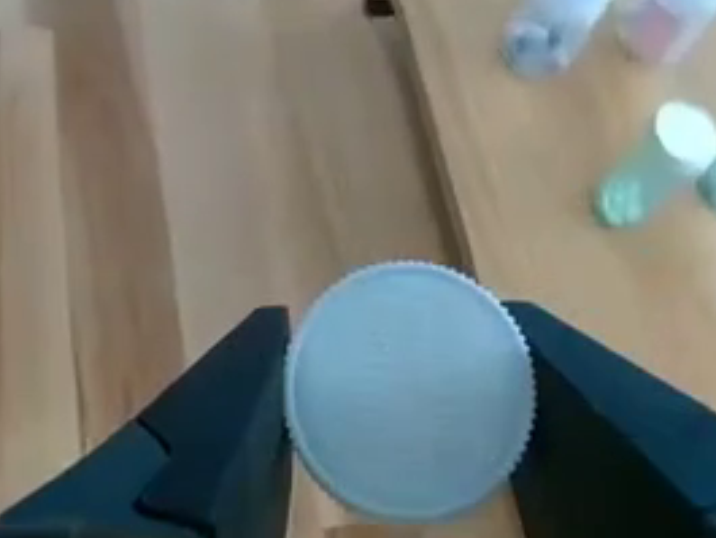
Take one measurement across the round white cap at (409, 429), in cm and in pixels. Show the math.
Actual span ≈ 2.6 cm
Edge pixels: (409, 263), (409, 520)
Span in the image = 520 - 263 = 257 px
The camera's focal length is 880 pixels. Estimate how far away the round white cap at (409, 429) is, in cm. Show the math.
Distance from the camera = focal length · actual span / span in the image = 880 · 2.6 / 257 = 8.9 cm
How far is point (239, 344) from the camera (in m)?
0.092
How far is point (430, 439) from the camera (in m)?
0.086
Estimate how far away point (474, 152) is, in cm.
37.8
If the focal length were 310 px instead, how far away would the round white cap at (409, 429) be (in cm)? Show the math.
Distance from the camera = focal length · actual span / span in the image = 310 · 2.6 / 257 = 3.1 cm
